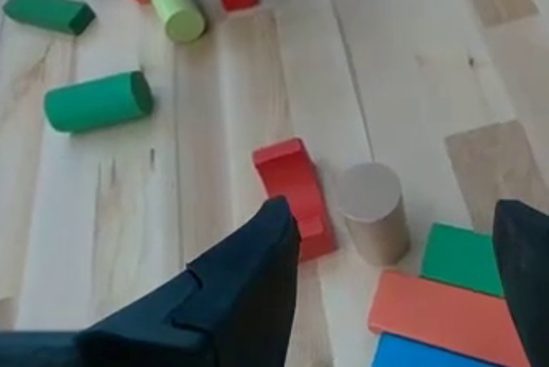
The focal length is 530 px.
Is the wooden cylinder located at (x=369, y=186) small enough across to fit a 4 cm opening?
yes
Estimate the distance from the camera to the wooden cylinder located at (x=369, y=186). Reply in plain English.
From where the picture was taken, the wooden cylinder located at (x=369, y=186) is about 24.4 cm away.
